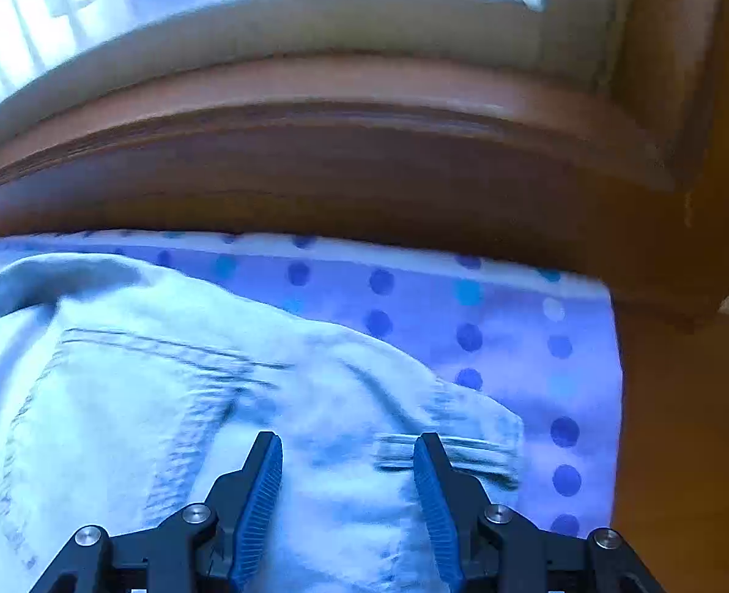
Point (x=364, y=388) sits 138 mm from the camera.
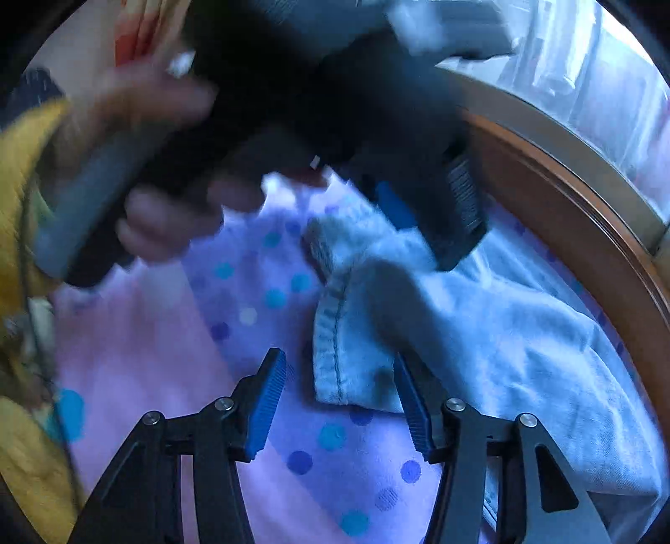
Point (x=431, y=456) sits 65 mm from the camera.
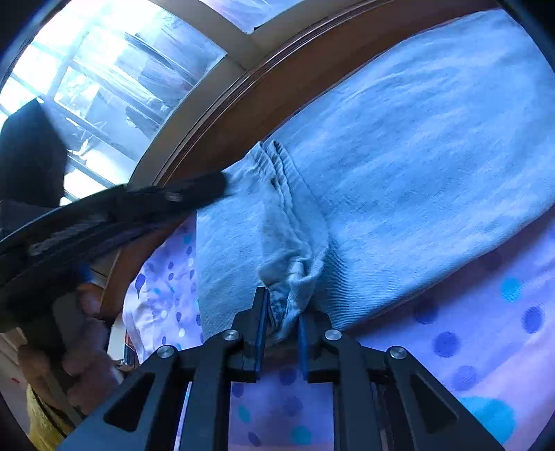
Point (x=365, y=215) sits 139 mm from the camera.
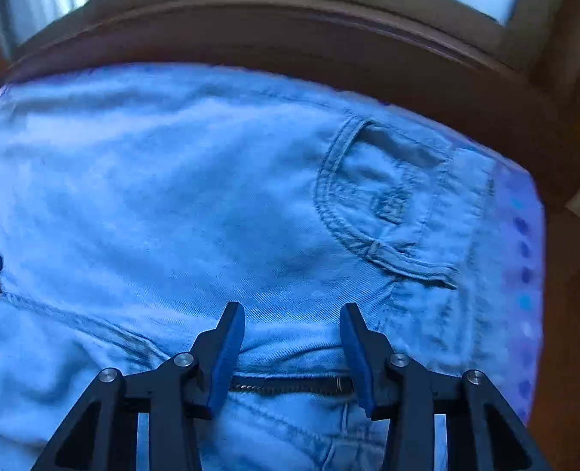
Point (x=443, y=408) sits 59 mm from the camera.
